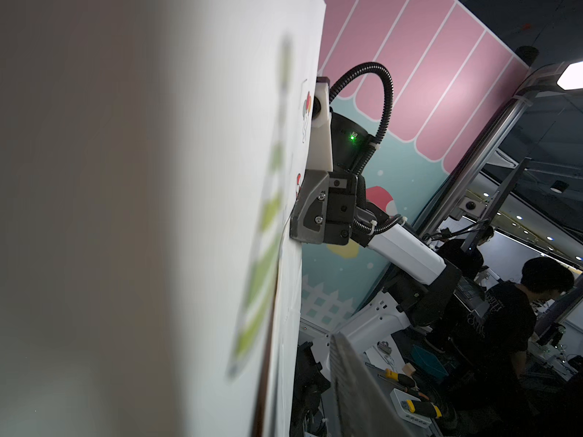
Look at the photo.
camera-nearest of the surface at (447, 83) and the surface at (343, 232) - the surface at (343, 232)
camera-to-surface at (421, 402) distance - 0.760 m
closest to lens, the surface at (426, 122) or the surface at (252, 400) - the surface at (252, 400)
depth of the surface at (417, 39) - 0.600 m
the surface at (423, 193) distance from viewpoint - 0.729 m
